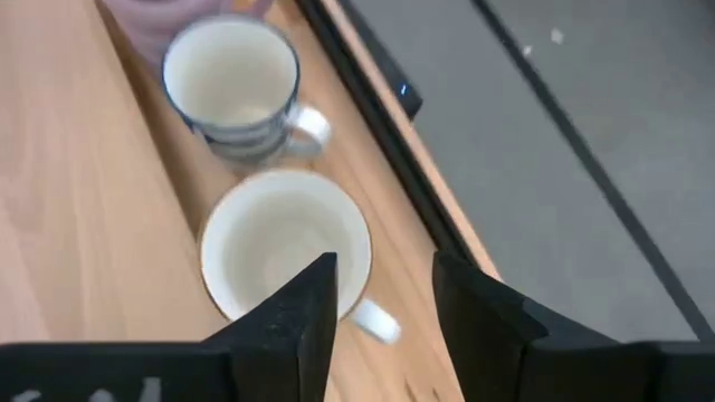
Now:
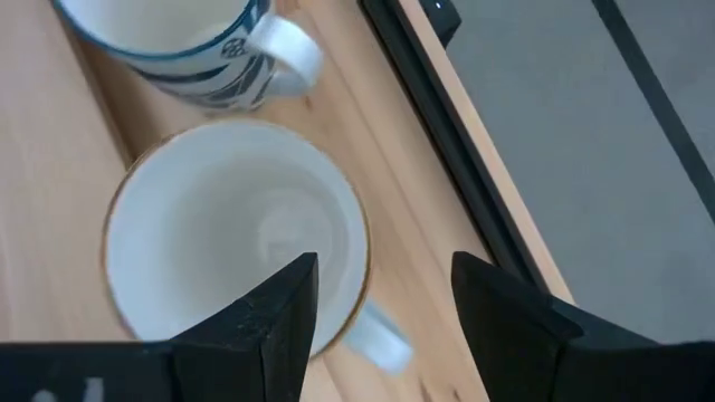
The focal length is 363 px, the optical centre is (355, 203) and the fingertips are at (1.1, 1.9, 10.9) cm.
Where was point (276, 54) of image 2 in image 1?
[304, 129]
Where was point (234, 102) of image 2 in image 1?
[264, 162]
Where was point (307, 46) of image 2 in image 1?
[324, 123]
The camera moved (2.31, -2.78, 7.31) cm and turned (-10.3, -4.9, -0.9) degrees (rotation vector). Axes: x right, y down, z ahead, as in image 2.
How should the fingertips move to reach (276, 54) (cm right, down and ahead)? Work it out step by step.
In image 1: (304, 129)
Lens distortion: small
Corrected for the turn = (304, 129) rotated by (10.3, 4.9, 0.9) degrees = (335, 58)
Disparity in x = 335 - 276 = 59 px
Pixels from centre = 335 - 355 = -20 px
Depth = (focal length * move right - pixels from centre * move ahead) / disparity = (363 * 2.31 - (-20) * 7.31) / 59 = (838.53 - (-146.2)) / 59 = 984.73 / 59 = 16.7 cm
Right of the camera = (x - centre x) * depth / focal length = (276 - 355) * 16.7 / 363 = -3.6 cm
Down from the camera = (y - centre y) * depth / focal length = (54 - 203) * 16.7 / 363 = -6.9 cm
From the fingertips = (right, down, depth) - fingertips = (-3.6, -6.9, 16.7) - (1.1, 1.9, 10.9) = (-4.7, -8.8, 5.8) cm
Is that point where the fingertips would close? no
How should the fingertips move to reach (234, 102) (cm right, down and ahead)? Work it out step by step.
In image 1: (264, 162)
Lens distortion: small
Corrected for the turn = (264, 162) rotated by (10.3, 4.9, 0.9) degrees = (295, 94)
Disparity in x = 295 - 234 = 61 px
Pixels from centre = 295 - 355 = -60 px
Depth = (focal length * move right - pixels from centre * move ahead) / disparity = (363 * 2.31 - (-60) * 7.31) / 61 = (838.53 - (-438.6)) / 61 = 1277.13 / 61 = 20.9 cm
Right of the camera = (x - centre x) * depth / focal length = (234 - 355) * 20.9 / 363 = -7.0 cm
Down from the camera = (y - centre y) * depth / focal length = (102 - 203) * 20.9 / 363 = -5.8 cm
From the fingertips = (right, down, depth) - fingertips = (-7.0, -5.8, 20.9) - (1.1, 1.9, 10.9) = (-8.1, -7.7, 10.0) cm
Is that point where the fingertips would close? no
